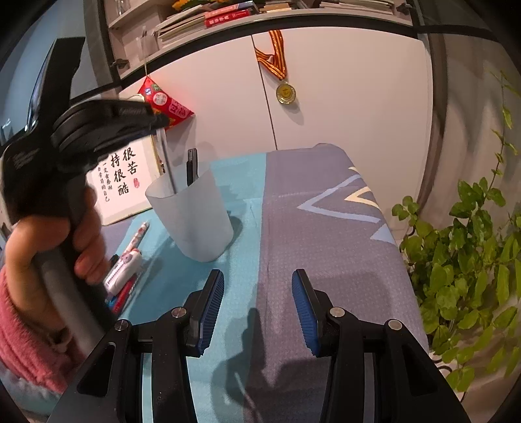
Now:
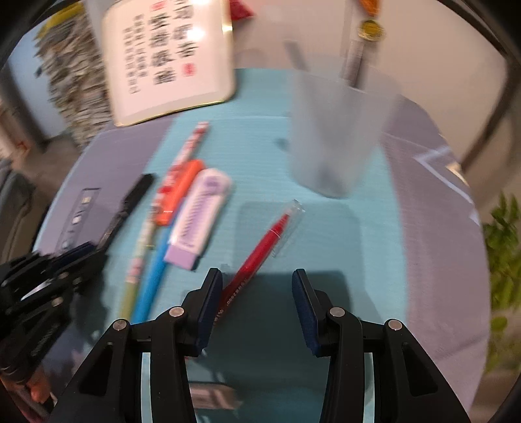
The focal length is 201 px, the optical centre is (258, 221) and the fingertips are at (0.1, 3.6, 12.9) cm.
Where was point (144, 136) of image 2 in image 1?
[114, 234]
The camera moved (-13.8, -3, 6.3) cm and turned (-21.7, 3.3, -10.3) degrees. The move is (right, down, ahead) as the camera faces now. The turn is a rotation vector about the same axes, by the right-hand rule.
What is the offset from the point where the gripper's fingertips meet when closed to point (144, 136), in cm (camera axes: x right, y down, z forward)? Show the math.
Match in image 1: (114, 234)
Lens distortion: too large to triangulate
Depth by eye ≈ 21.6 cm
Right of the camera ≈ -15.2 cm
Down from the camera ≈ -11.2 cm
From the fingertips = (right, down, depth) − fingertips = (-15.2, -11.2, 21.6) − (0.1, 3.6, 12.9) = (-15.3, -14.8, 8.7) cm
Between the fingers? no
